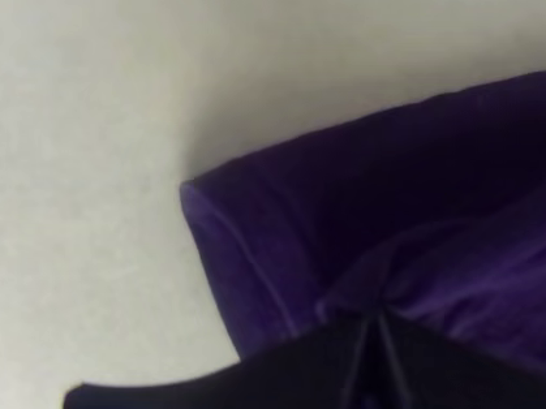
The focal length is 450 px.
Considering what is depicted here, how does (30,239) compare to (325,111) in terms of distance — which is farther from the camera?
(325,111)

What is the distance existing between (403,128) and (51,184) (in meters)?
0.145

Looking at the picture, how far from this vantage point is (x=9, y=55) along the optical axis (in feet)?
0.593

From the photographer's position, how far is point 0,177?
16.4cm

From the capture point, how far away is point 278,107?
19.8 cm

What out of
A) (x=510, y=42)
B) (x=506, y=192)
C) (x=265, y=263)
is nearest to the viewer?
(x=265, y=263)

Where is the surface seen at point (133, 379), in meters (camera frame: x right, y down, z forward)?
(-0.054, 0.063, 0.152)

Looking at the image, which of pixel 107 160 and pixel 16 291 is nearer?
pixel 16 291

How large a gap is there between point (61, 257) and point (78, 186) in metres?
0.029

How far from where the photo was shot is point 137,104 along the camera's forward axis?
18.6 cm

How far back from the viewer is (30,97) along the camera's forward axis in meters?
0.177

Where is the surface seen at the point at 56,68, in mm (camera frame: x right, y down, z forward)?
(-102, -60, 183)

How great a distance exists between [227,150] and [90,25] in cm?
9.5

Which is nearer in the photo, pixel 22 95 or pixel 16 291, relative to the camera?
pixel 16 291

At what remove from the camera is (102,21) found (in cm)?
19.5

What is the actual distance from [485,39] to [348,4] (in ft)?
0.299

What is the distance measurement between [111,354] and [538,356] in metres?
0.174

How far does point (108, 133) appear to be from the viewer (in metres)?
0.179

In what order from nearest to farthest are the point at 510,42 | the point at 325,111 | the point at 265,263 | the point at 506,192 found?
the point at 265,263, the point at 506,192, the point at 325,111, the point at 510,42

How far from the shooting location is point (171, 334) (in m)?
0.160

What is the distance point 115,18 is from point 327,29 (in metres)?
0.108

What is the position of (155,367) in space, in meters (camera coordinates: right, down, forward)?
(-0.045, 0.059, 0.155)

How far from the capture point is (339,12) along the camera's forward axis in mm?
224
